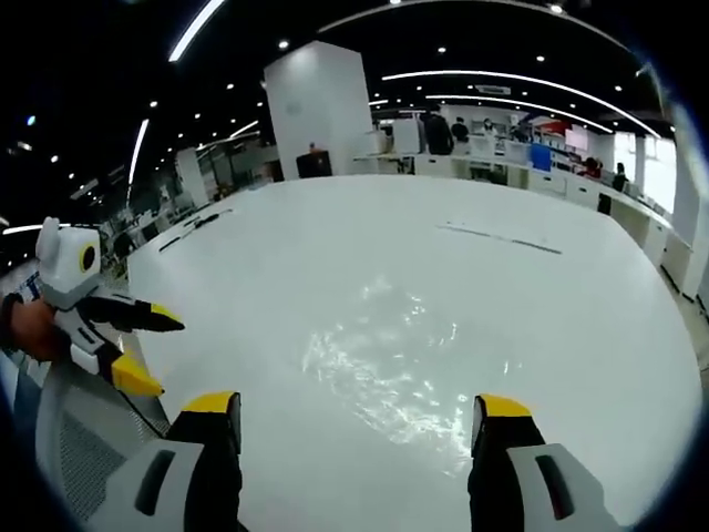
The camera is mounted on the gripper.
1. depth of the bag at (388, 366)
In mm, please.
219 millimetres
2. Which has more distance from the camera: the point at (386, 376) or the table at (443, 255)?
The table at (443, 255)
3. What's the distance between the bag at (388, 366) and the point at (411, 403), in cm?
4.8 centimetres
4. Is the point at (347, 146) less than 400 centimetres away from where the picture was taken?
Yes
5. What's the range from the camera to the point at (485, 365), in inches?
7.8 inches
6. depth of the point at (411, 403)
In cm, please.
18.1 centimetres
